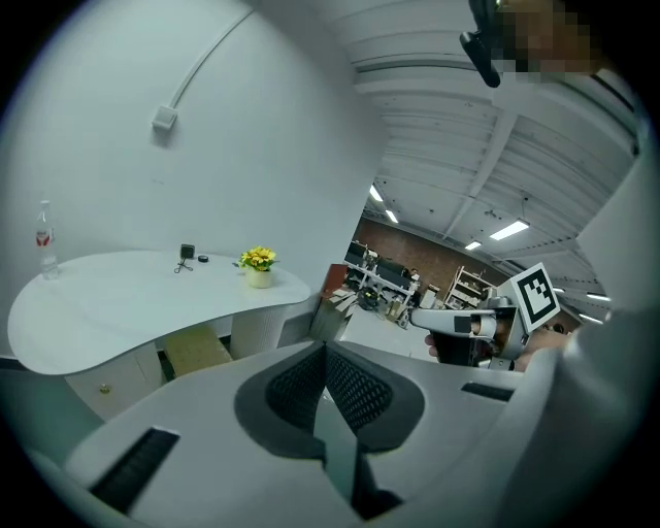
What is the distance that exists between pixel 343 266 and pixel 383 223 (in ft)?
13.56

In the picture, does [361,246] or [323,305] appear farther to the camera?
[361,246]

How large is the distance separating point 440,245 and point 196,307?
6251 millimetres

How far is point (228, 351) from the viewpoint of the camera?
948mm

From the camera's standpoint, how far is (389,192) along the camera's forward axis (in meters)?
3.78

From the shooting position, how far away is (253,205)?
82.7cm

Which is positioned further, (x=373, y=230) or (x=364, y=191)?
(x=373, y=230)

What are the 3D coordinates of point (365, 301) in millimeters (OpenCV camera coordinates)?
(853, 899, 3448)

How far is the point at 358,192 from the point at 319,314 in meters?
1.53

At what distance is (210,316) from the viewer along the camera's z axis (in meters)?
0.37

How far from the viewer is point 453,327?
0.14 m

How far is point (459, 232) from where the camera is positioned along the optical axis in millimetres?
4023

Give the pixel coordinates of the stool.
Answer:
[193, 350]

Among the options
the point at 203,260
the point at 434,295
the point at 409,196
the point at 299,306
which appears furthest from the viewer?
the point at 434,295

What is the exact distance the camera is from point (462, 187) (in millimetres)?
1948

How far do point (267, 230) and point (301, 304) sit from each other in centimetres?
98.4

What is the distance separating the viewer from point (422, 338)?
288.0 centimetres

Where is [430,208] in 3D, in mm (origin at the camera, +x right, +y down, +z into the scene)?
(2726, -1443, 3580)
